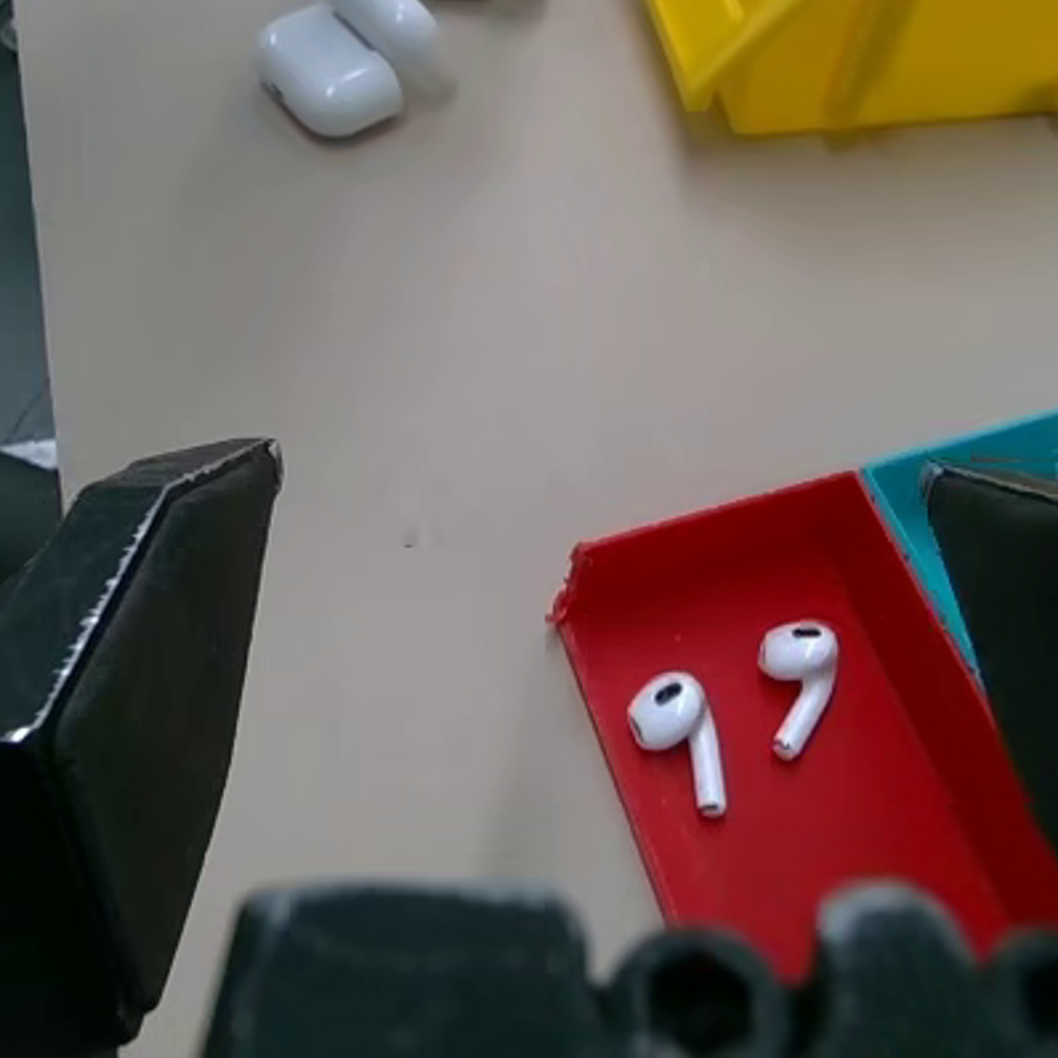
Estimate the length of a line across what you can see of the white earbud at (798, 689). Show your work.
True size ≈ 2.9 cm
Endpoints: (798, 623), (798, 753)
Size in pixels = 753 - 623 = 130 px
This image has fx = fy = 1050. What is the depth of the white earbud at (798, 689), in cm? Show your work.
Depth = focal length · true size / size in pixels = 1050 · 2.9 / 130 = 23.4 cm
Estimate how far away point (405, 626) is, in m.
0.24
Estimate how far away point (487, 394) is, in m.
0.28
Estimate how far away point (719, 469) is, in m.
0.27
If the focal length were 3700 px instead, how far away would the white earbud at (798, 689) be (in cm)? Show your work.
Depth = focal length · true size / size in pixels = 3700 · 2.9 / 130 = 82.5 cm
